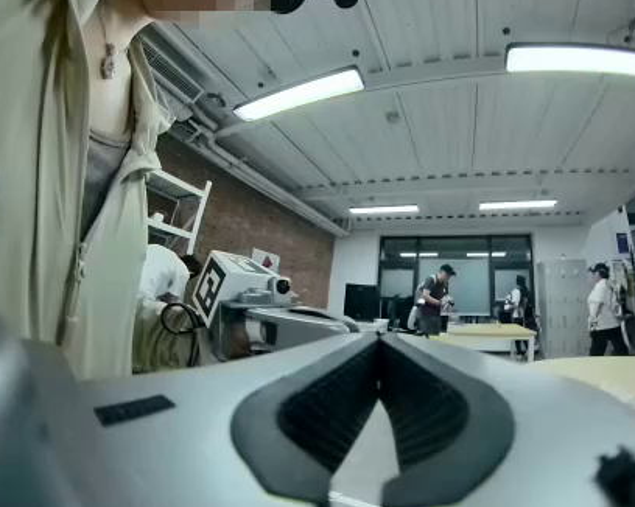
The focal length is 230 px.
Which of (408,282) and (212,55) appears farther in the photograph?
(408,282)

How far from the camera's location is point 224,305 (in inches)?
10.08

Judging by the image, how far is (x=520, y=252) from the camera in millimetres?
3661

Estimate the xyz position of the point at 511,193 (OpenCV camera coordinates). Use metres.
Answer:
(3.090, -0.903, 2.859)

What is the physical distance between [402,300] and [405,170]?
2.875 metres

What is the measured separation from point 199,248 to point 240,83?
1948 millimetres

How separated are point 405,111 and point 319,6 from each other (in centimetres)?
124.3

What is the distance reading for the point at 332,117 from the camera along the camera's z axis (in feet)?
7.365

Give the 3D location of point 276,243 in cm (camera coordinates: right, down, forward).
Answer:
(-70.1, -16.4, 408.7)

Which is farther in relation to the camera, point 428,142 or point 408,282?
point 408,282

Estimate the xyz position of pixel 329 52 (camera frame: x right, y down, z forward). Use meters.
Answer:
(0.000, -1.559, 1.460)

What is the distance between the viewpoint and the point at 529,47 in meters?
0.647

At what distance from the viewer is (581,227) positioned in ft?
9.355

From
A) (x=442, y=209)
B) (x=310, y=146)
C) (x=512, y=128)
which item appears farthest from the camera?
(x=442, y=209)

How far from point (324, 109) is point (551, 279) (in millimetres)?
4616

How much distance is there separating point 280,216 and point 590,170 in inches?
194.20

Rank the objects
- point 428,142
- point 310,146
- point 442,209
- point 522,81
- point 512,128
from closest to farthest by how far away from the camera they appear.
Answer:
point 522,81, point 512,128, point 428,142, point 310,146, point 442,209

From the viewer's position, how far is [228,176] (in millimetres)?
3175

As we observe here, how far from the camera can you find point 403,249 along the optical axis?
495.7 centimetres

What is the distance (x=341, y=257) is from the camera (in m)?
5.434

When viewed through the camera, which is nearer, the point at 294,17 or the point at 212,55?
the point at 294,17

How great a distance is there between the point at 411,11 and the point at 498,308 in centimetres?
497.7

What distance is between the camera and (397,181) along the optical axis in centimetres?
323.2
